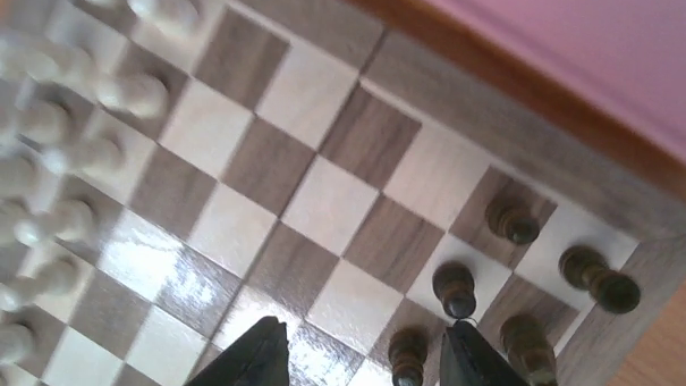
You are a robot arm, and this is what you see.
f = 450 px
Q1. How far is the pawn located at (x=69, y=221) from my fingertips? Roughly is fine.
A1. 146 mm

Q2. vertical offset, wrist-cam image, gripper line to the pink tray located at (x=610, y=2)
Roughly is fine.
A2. up: 62 mm

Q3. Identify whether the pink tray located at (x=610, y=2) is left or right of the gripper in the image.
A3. right

